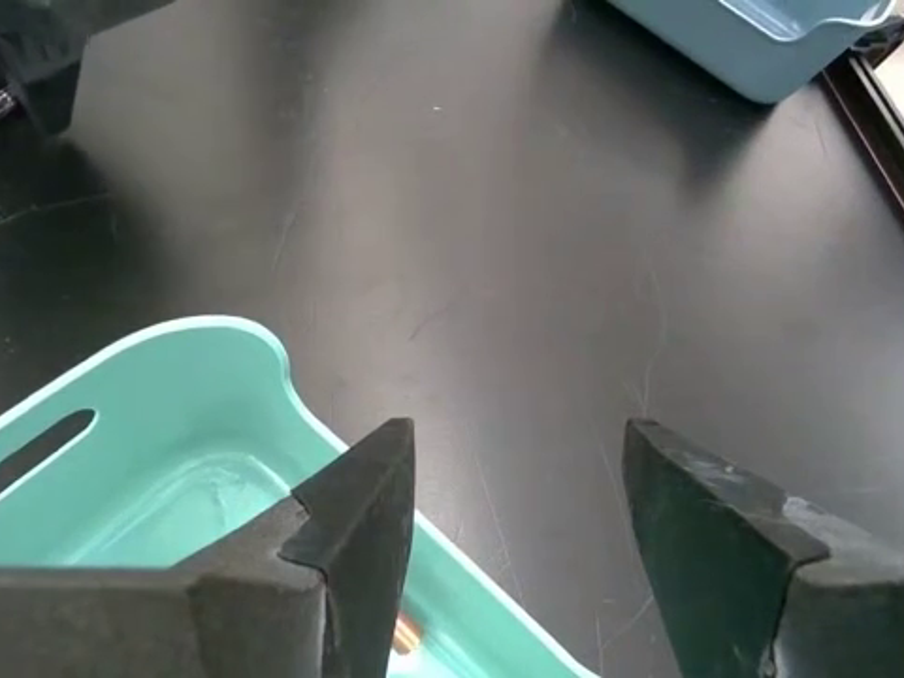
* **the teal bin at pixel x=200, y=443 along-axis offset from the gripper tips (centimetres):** 10.2
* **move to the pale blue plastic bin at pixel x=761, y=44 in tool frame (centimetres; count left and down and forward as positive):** [-18.5, -9.9, 33.9]
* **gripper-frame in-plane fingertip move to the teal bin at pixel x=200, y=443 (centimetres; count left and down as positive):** [10.5, 5.8]
